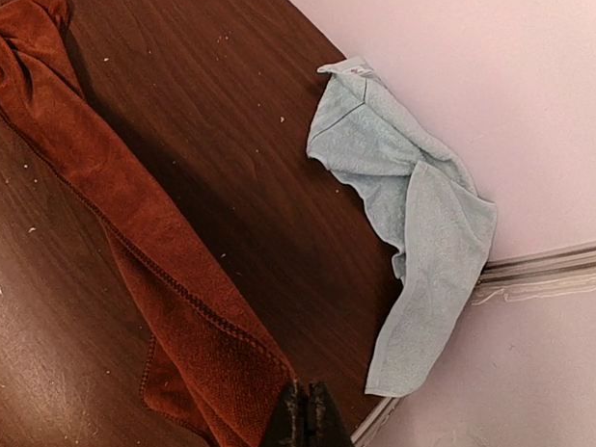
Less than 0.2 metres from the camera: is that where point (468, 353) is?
no

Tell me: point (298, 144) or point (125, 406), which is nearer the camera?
Point (125, 406) is closer to the camera.

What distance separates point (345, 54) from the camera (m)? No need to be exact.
Approximately 0.43 metres.

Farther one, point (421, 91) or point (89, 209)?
Point (421, 91) is further.

